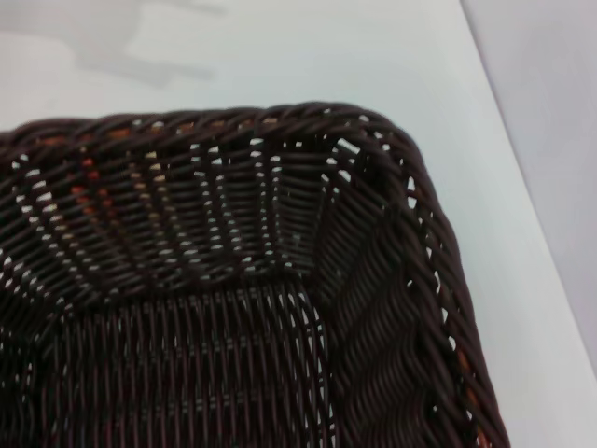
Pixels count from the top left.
Operator: How far is the surface at column 242, row 313 from me, looking through this camera? Tell me briefly.
Robot: Roughly 34.7 cm.
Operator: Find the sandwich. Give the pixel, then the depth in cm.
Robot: No sandwich in view, so I can't say.
Operator: Distance of the basket at column 281, row 281 from the lens? Tell me briefly.
Robot: The depth is 35.9 cm.
